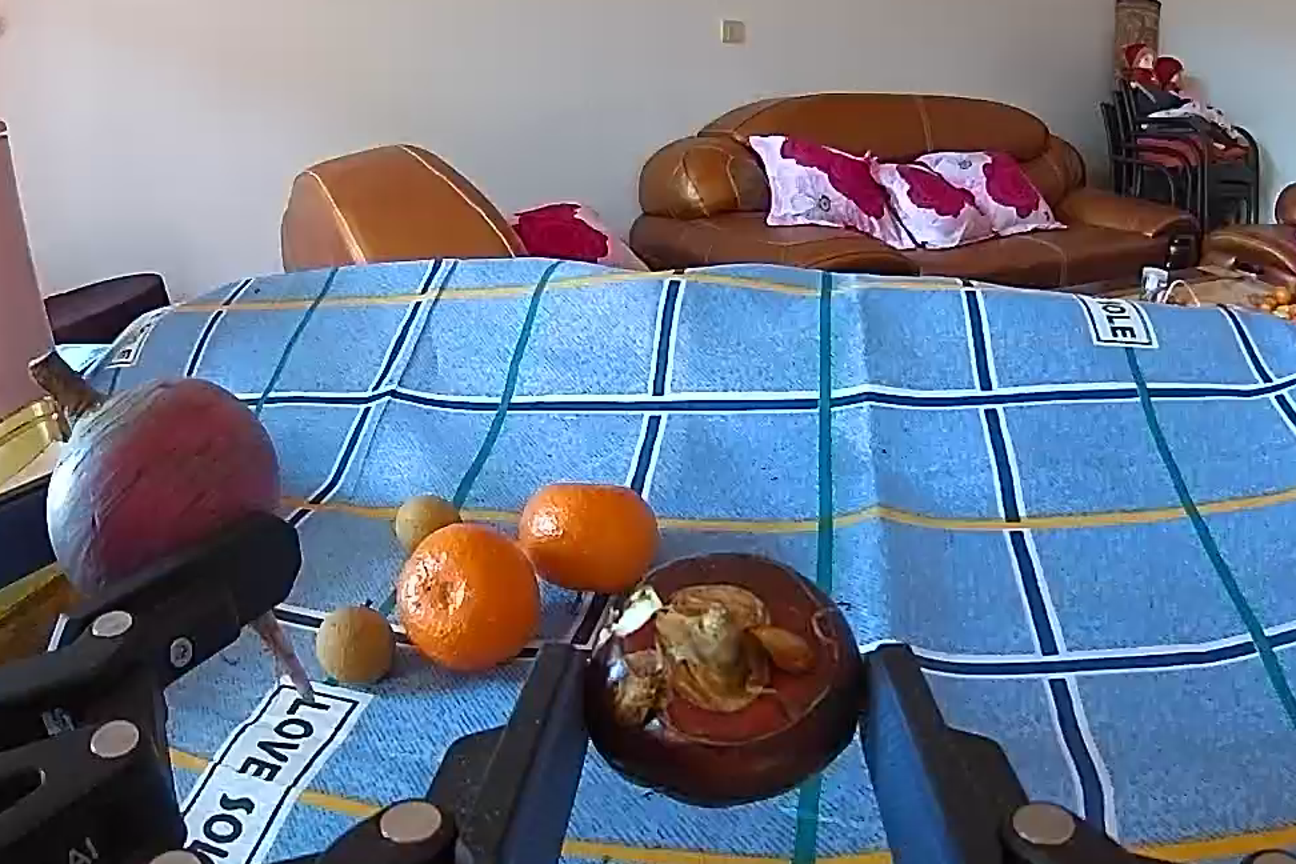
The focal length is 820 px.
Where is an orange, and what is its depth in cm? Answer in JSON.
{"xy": [468, 592], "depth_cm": 23.2}
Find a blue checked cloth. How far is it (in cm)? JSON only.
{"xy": [1231, 580], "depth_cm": 25.4}
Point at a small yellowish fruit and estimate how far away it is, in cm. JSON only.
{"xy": [358, 640], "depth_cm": 23.4}
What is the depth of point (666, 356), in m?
0.392
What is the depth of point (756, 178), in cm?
244.9
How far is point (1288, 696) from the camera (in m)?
0.204
